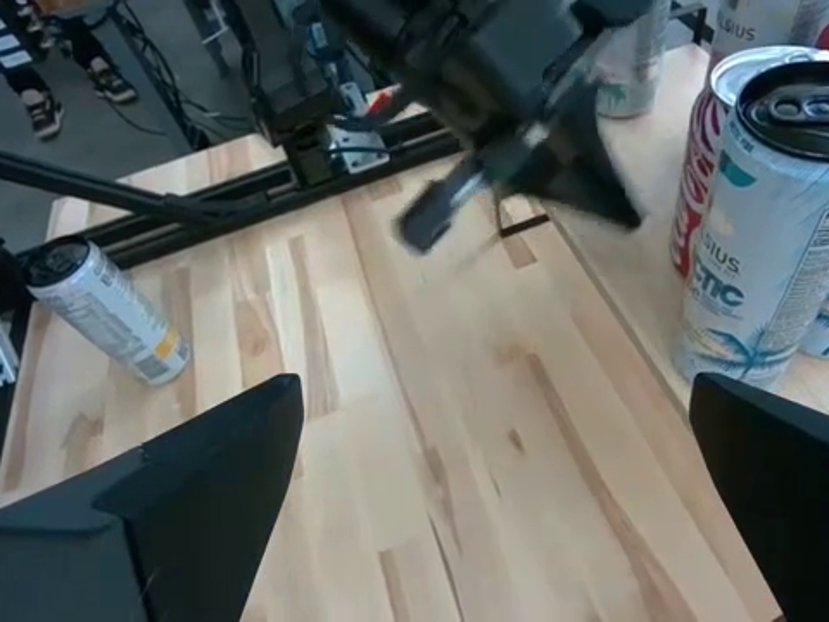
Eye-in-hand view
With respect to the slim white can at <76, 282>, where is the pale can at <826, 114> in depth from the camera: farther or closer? closer
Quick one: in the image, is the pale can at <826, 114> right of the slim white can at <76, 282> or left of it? right
